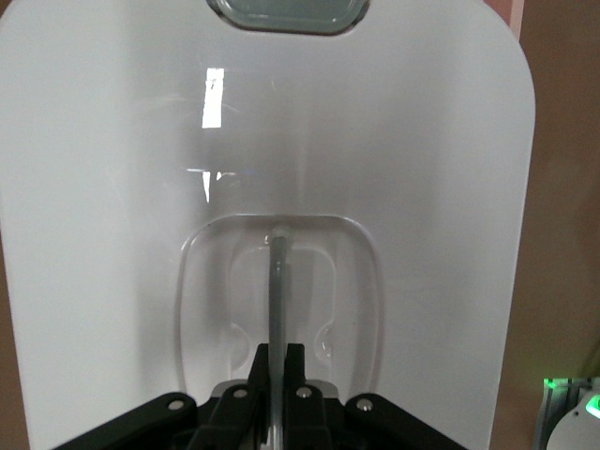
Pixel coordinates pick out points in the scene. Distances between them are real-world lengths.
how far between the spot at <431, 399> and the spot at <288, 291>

About 12.3 cm.

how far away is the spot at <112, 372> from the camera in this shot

About 20.6 cm.

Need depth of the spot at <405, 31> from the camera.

About 19.9 cm.

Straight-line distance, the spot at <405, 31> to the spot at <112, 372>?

About 25.3 cm.

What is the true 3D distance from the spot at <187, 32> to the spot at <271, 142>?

About 7.1 cm.

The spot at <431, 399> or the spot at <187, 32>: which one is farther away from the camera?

The spot at <431, 399>.

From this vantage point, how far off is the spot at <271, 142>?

About 20.3 cm.

